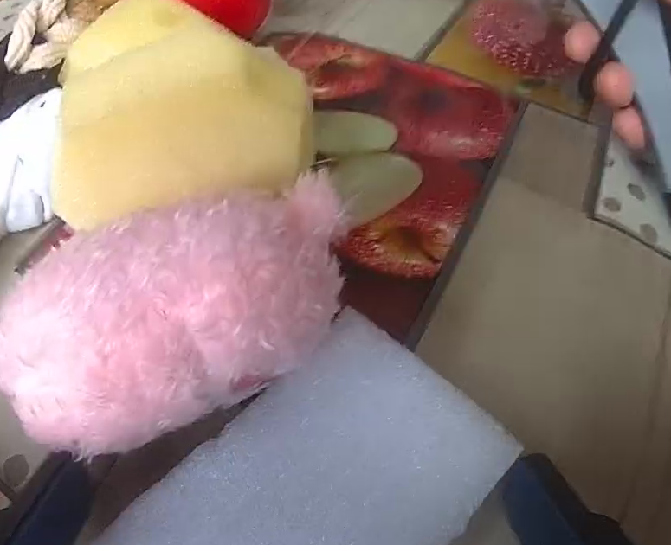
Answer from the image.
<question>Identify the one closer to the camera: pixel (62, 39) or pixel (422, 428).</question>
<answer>Pixel (422, 428) is closest.</answer>
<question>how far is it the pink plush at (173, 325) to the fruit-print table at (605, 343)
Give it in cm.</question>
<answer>Straight line: 11.4 centimeters.</answer>
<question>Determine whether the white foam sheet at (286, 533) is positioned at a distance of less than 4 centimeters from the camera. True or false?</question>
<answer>False.</answer>
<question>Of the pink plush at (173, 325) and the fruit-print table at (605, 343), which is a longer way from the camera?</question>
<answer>The fruit-print table is the more distant one.</answer>
